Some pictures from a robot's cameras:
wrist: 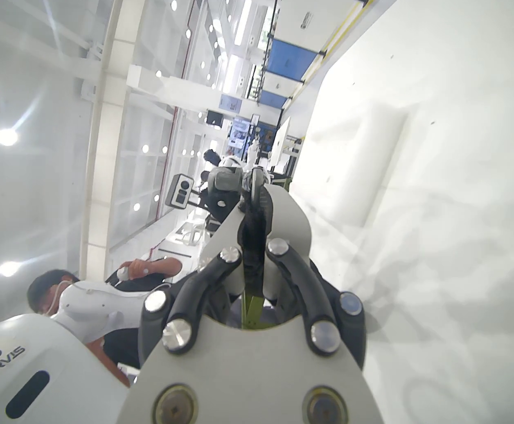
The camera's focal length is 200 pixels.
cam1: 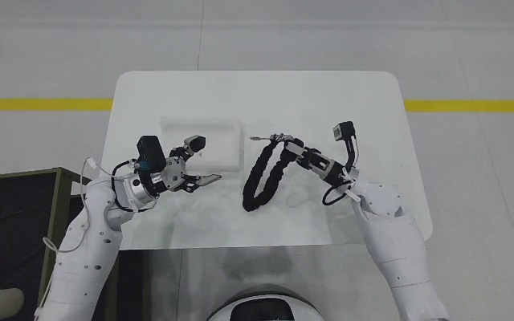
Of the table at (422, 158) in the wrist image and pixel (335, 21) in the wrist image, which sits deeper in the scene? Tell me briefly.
The farther one is pixel (335, 21) in the wrist image.
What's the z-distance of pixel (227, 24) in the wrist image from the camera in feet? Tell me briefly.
16.8 feet.
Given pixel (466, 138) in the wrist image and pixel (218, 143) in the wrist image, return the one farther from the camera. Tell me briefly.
The more distant is pixel (218, 143) in the wrist image.
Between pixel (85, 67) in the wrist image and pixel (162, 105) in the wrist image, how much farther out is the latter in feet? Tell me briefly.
Looks like 6.6 feet.
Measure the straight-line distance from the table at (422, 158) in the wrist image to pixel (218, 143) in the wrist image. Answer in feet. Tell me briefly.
21.3 feet
